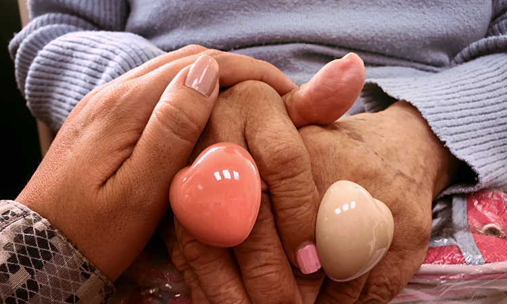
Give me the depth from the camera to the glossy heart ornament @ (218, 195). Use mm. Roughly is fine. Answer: 161 millimeters.
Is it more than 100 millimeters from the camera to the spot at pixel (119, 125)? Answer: Yes.
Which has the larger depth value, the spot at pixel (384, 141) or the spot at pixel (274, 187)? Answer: The spot at pixel (384, 141).
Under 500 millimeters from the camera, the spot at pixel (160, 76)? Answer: Yes.
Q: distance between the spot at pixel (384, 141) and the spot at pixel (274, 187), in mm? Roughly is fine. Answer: 82 millimeters.
